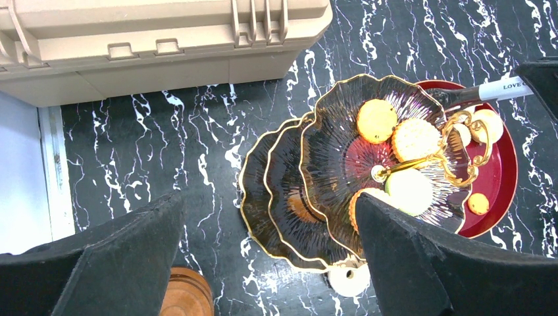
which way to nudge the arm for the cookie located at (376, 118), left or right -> Right
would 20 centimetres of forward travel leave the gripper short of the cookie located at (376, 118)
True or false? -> False
